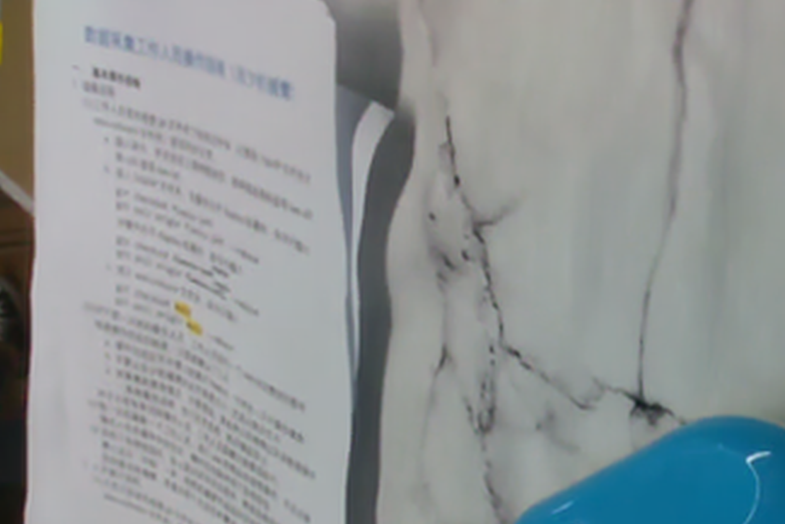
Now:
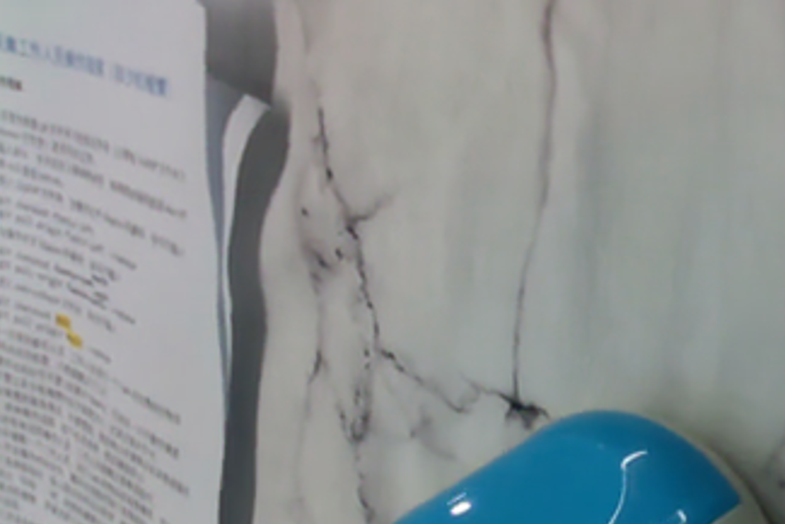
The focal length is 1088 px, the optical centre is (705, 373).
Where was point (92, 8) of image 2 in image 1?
[214, 11]
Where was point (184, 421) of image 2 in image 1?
[309, 408]
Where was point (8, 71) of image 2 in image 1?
[126, 68]
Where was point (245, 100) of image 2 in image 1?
[372, 107]
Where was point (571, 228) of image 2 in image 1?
[700, 239]
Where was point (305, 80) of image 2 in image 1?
[432, 90]
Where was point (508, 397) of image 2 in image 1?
[633, 395]
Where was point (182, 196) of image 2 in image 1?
[307, 196]
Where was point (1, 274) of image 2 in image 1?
[120, 263]
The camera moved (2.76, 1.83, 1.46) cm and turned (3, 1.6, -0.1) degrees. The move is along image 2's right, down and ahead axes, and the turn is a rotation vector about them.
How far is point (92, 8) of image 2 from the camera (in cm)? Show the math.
Match in image 1: (214, 11)
Lens distortion: small
With the camera's turn undone = (214, 11) rotated by (-3, -1.6, 0.1) degrees = (186, 68)
Parallax in x = 186 - 92 = 94 px
Pixels from centre = 186 - 705 = -519 px
Depth = (focal length × move right - pixels from centre × move ahead) / parallax = (1088 × 2.76 - (-519) × 1.46) / 94 = (3002.88 - (-757.74)) / 94 = 3760.62 / 94 = 40.0 cm
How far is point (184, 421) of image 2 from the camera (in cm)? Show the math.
Match in image 1: (309, 408)
Lens distortion: small
With the camera's turn undone = (309, 408) rotated by (-3, -1.6, 0.1) degrees = (273, 465)
Parallax in x = 273 - 184 = 89 px
Pixels from centre = 273 - 705 = -432 px
Depth = (focal length × move right - pixels from centre × move ahead) / parallax = (1088 × 2.76 - (-432) × 1.46) / 89 = (3002.88 - (-630.72)) / 89 = 3633.6 / 89 = 40.8 cm
